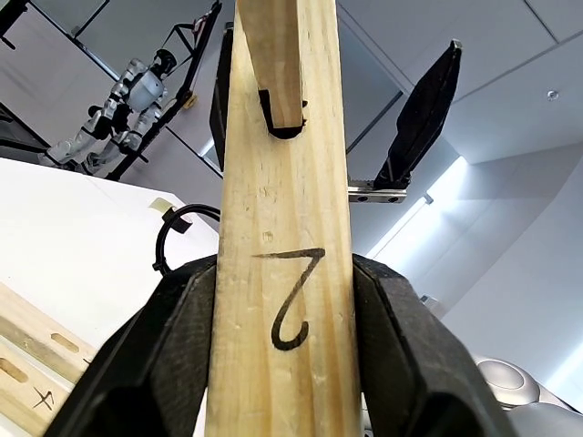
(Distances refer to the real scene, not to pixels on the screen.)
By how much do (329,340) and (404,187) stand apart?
13.2 centimetres

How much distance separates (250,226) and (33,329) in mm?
355

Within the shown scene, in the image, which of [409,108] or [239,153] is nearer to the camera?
[239,153]

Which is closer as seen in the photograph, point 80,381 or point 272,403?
point 80,381

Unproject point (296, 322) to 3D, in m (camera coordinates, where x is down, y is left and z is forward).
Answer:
(0.024, -0.001, 0.078)

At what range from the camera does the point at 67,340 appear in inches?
12.45

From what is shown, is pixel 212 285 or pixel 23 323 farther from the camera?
pixel 23 323

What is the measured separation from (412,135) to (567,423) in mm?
243

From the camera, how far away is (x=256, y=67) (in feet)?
0.26

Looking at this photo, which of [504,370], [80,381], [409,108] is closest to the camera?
[80,381]

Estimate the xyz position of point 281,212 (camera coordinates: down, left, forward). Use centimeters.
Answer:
(-0.8, 0.3, 9.0)

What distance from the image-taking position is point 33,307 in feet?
1.05

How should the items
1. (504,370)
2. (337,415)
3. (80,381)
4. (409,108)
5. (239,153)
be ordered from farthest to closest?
(504,370)
(409,108)
(239,153)
(337,415)
(80,381)

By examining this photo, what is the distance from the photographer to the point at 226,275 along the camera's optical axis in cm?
8.4

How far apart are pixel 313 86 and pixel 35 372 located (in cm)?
35.1

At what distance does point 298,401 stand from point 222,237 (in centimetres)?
5.2

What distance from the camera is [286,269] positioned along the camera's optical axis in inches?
3.30

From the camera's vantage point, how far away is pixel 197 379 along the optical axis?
0.07 meters

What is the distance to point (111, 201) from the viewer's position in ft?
2.42

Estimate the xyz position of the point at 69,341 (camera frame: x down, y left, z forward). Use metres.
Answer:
(0.118, 0.254, 0.317)

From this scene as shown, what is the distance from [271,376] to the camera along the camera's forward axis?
0.07 metres

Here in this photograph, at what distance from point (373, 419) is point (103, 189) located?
891mm

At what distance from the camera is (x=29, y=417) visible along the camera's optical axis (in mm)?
230
